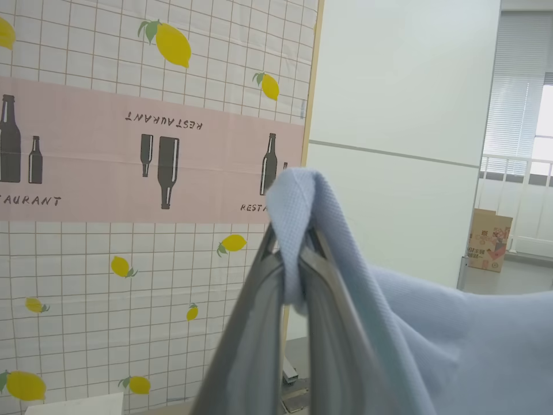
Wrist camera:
> i need the depth for point (366, 151)
Use a full sentence.
The distance from the camera to point (366, 151) comes out to 112.8 cm.
> From the camera, how far is point (510, 285)? Tell me briefly.
The distance between the lens and point (510, 285) is 211.1 cm.
> Not the pixel distance, the real one: how far is point (510, 285) from point (252, 128)? Use a full sentence.
A string stretched from point (510, 285) to point (252, 128) would measure 246.0 cm.
> In three-dimensional space, how far apart are point (204, 133) and the lemon-patterned screen seen at (87, 144)? Use a full sentence.
The estimated distance from the lemon-patterned screen seen at (87, 144) to point (204, 133) is 25.5 cm.
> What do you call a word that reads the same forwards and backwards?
A word that reads the same in both directions is called a palindrome.
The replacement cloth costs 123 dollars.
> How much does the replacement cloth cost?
The replacement cloth costs 123 dollars.
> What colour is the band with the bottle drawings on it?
The band is pale pink.
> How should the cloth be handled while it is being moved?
Keep a firm hold on the pinched part and move it slowly so that the hanging part doesn't snag.
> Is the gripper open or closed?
The gripper is closed, with its jaws together on the fabric.
